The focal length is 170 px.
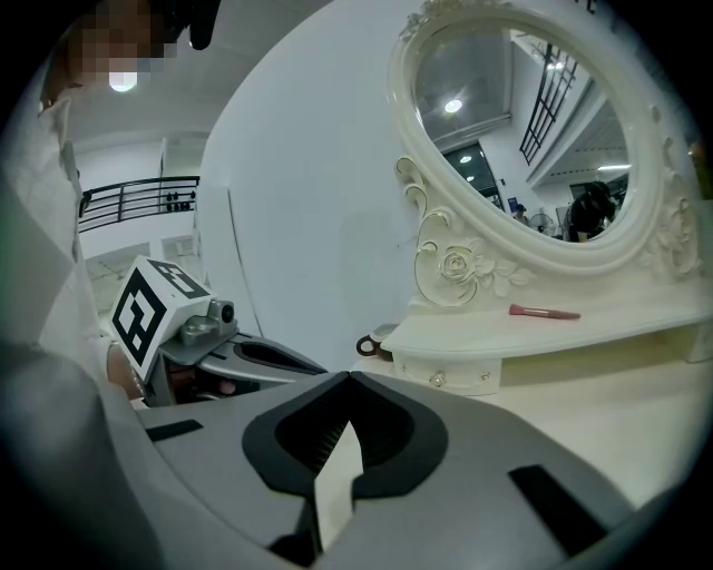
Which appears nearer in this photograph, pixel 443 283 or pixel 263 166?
pixel 443 283

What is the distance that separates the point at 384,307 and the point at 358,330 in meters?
0.129

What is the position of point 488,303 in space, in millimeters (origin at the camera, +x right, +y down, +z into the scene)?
(241, 25, 256)

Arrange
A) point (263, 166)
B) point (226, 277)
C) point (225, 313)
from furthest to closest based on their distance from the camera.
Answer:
point (226, 277), point (263, 166), point (225, 313)

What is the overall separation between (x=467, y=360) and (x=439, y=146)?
36.6 cm

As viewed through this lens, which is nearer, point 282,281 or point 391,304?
point 391,304

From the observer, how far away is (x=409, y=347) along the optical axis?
0.234 metres

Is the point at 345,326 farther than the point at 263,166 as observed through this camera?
No

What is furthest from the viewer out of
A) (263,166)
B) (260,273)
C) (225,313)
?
(260,273)

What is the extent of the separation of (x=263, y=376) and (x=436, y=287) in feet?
1.030

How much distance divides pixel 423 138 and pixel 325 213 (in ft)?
1.085

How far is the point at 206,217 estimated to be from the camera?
0.875 metres

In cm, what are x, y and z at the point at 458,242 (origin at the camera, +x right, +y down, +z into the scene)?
(18.3, -8.4, 26.5)

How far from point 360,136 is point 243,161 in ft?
2.904

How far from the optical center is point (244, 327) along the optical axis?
100.2 cm

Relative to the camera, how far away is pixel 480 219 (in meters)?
0.223

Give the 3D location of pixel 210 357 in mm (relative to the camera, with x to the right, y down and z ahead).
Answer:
(-111, 53, 100)

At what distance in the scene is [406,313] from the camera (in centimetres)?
39.9

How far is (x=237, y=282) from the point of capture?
1003 mm

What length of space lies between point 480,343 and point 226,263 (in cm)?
131.5

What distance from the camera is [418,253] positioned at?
0.307 meters

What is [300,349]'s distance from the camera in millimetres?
769

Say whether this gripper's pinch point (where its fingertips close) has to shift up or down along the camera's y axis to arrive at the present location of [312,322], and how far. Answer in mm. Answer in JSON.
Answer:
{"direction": "down", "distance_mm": 79}

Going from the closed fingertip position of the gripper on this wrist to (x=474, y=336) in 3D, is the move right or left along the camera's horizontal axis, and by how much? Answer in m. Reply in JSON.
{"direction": "right", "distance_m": 0.177}

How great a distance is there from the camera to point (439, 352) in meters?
0.201

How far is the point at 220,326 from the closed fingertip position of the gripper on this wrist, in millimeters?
123

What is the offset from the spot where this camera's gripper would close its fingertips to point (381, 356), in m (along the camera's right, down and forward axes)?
(0.069, 0.106, 0.269)
